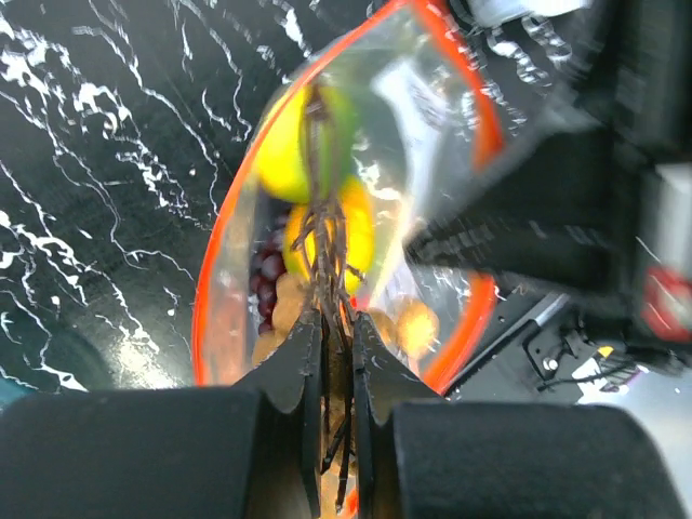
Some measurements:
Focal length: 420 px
Prompt: Depth of the spot at (630, 157) from the viewer? Round it.
Response: 4 in.

Prompt: From where the camera stands, is the spot at (517, 269) or the spot at (112, 361) closer?
Response: The spot at (517, 269).

Prompt: Taking depth into account, what's the distance between the spot at (65, 21) and the spot at (287, 87)? Round it.
Response: 7 in.

